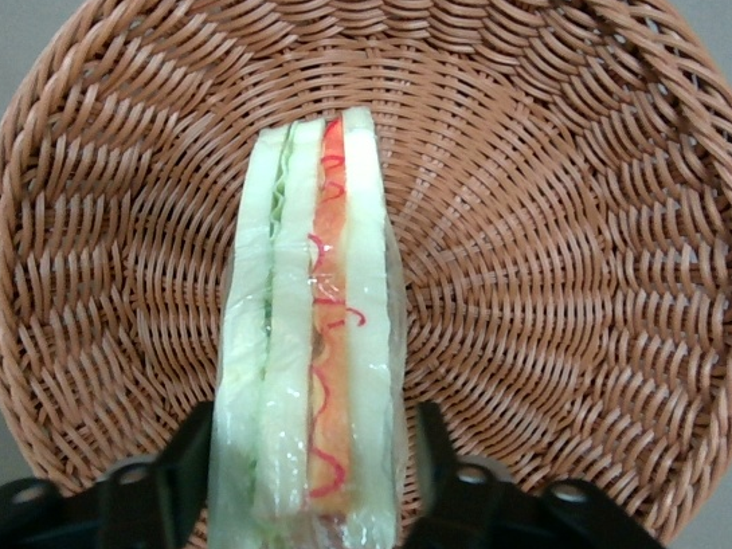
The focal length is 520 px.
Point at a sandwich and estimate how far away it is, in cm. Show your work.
Location: (317, 359)
Edges: (221, 336), (400, 342)
Apparent span = √((400 - 221)² + (342 - 336)²) = 179 px
True span ≈ 5.3 cm
Depth = focal length × true span / apparent span = 520 × 5.3 / 179 = 15.4 cm
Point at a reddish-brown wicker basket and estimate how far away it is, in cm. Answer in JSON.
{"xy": [571, 197], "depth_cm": 21.9}
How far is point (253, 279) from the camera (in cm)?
16.2
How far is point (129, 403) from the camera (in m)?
0.234
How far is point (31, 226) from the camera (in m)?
0.195
